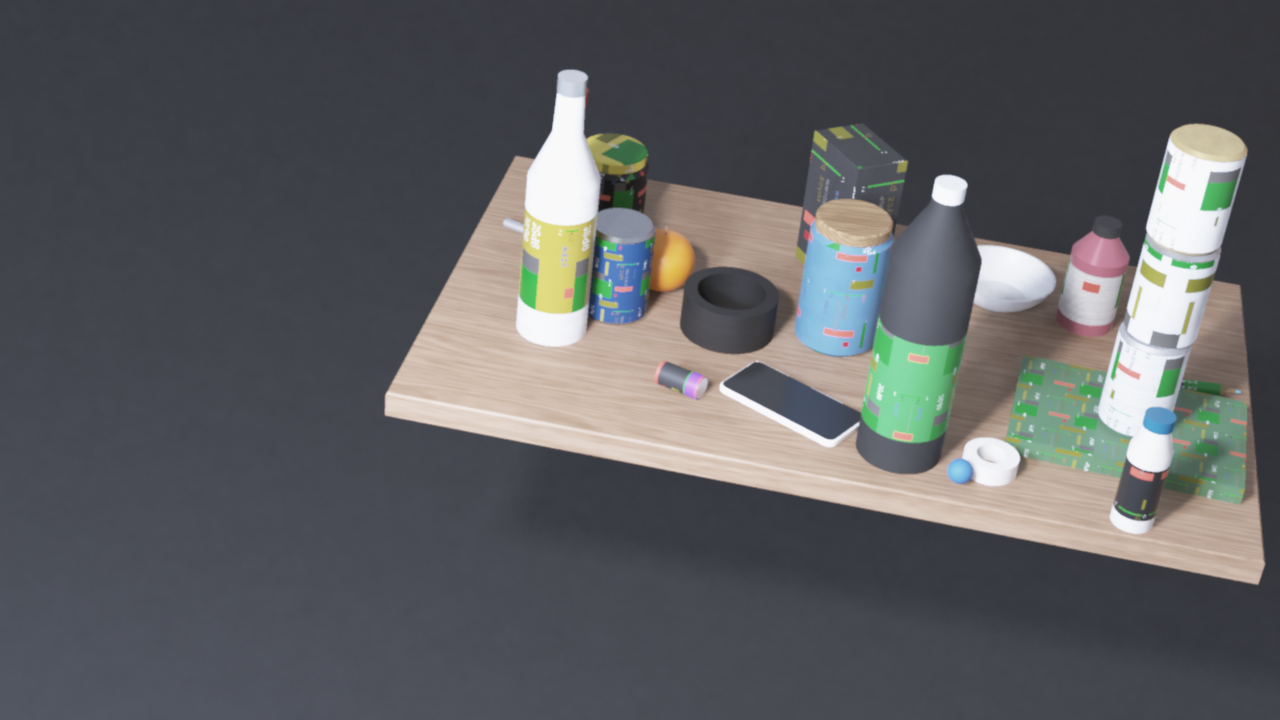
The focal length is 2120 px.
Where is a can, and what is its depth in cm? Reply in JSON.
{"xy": [1169, 296], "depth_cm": 209.9}
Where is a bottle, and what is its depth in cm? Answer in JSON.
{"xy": [920, 336], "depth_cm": 204.8}
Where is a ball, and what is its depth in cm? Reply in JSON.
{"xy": [960, 471], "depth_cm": 211.7}
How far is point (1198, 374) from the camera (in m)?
2.351
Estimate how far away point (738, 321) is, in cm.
227.1
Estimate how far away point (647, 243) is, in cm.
227.4
